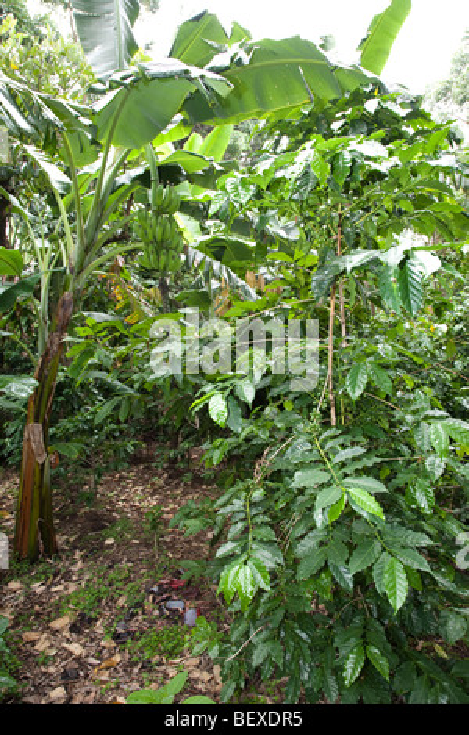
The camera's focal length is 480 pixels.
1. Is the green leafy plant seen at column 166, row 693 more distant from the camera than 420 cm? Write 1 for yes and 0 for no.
0
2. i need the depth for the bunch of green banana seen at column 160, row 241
297 cm.
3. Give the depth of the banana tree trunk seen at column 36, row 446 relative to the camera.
332 cm.
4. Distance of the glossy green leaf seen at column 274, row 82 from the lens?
325 cm.
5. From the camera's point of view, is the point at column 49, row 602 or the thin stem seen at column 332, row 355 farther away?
The point at column 49, row 602.
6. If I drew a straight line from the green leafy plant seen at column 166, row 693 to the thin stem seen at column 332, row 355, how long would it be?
151 cm.
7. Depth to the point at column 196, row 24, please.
296 cm.
